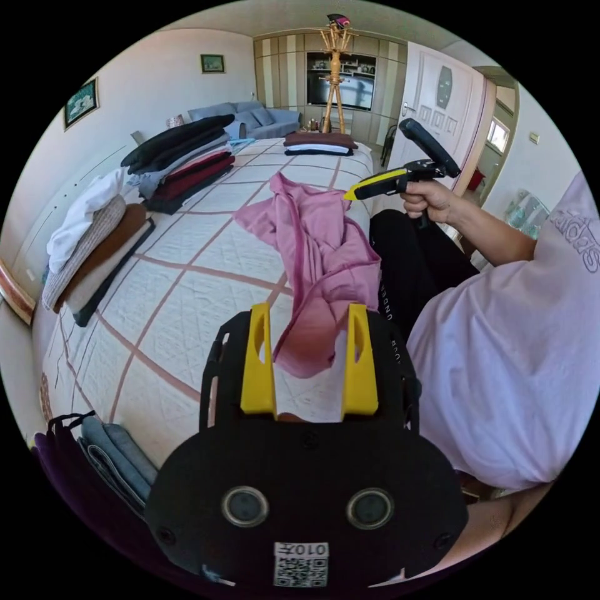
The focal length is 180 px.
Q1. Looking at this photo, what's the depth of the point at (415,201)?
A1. 23.2 cm.

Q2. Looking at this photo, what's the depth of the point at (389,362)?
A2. 7.6 cm.

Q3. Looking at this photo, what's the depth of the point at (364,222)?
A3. 38.7 cm.

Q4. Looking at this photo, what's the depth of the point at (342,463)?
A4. 4.0 cm.

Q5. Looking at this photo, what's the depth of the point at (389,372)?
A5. 7.2 cm.

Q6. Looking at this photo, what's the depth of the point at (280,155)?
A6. 63.9 cm.

